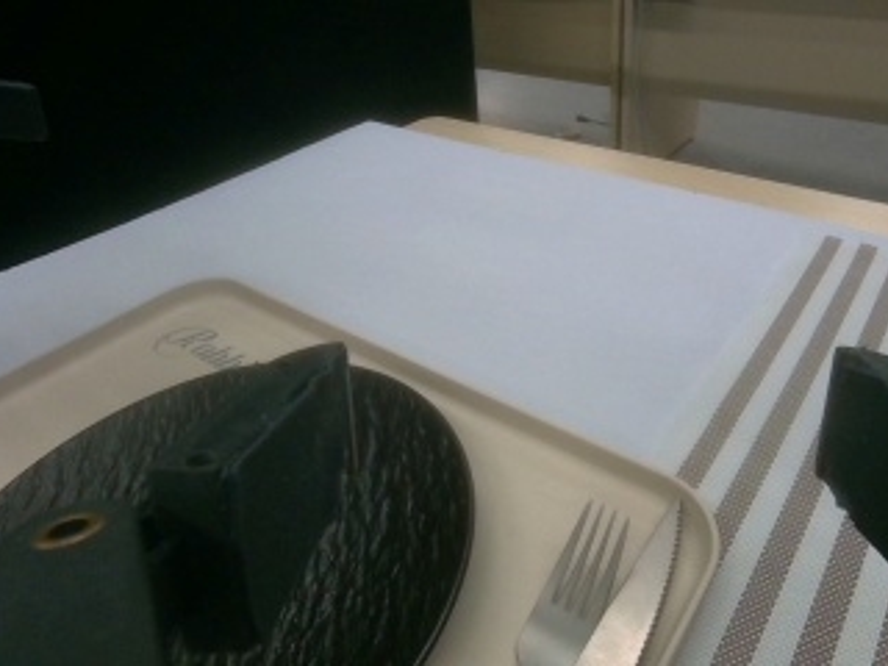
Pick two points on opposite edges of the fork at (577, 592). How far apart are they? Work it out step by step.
True size ≈ 2.2 cm
Edge pixels: (550, 579), (605, 607)
Apparent size = √((605 - 550)² + (607 - 579)²) = 62 px
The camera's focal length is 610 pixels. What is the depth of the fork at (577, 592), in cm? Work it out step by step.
Distance from the camera = focal length · true size / apparent size = 610 · 2.2 / 62 = 21.6 cm
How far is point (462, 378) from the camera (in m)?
0.333
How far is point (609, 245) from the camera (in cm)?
43.7
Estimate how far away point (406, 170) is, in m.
0.560
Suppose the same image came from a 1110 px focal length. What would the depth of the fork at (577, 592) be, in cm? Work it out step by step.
Distance from the camera = focal length · true size / apparent size = 1110 · 2.2 / 62 = 39.4 cm
